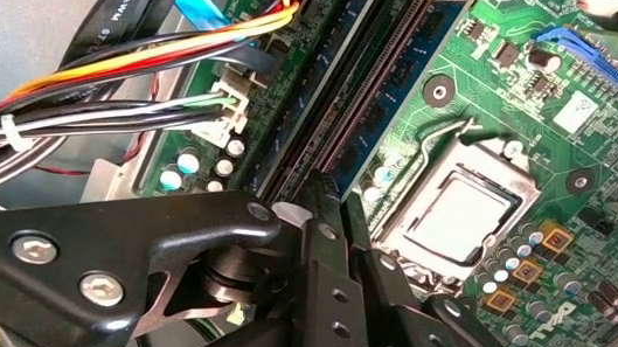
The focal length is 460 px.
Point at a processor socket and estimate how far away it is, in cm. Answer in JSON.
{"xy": [460, 209], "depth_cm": 18.7}
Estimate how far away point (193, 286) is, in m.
0.12
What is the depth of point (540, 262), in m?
0.21
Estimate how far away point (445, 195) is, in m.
0.18
